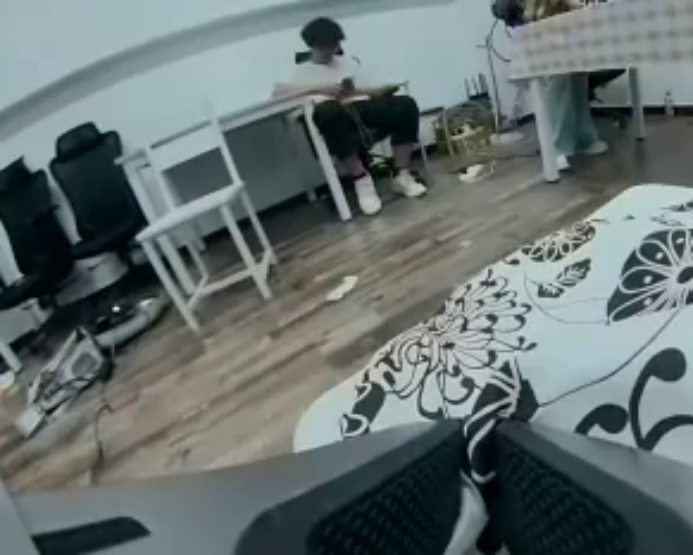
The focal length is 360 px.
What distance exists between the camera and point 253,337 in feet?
4.292

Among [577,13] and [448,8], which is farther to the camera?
[448,8]

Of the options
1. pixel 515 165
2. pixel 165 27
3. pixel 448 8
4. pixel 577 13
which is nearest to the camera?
pixel 577 13

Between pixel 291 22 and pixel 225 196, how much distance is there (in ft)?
5.966

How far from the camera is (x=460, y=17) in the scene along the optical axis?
2.685m

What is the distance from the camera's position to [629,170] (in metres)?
1.294

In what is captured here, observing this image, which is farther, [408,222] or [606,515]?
[408,222]

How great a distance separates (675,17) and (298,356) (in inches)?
61.17

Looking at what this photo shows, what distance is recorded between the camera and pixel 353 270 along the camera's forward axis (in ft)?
4.836

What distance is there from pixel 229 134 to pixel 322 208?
2.967 feet

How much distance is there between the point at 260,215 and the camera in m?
2.883

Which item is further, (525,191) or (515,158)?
(515,158)

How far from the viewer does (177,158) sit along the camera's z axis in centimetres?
162.0

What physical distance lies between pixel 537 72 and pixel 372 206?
1149mm

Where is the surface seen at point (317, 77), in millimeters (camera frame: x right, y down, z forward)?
(-238, -1226, 2110)

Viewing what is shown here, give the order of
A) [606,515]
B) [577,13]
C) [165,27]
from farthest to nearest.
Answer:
[165,27] > [577,13] > [606,515]

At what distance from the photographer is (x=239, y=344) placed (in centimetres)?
129.9

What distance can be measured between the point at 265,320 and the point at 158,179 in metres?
0.872

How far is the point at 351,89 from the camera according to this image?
6.754 ft

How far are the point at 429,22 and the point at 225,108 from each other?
1.854m

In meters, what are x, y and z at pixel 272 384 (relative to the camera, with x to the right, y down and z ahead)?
(-0.209, 0.293, 1.026)

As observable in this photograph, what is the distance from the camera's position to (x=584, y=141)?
164.0cm

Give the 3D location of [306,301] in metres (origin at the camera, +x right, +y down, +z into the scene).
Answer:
(-0.150, 0.088, 1.386)
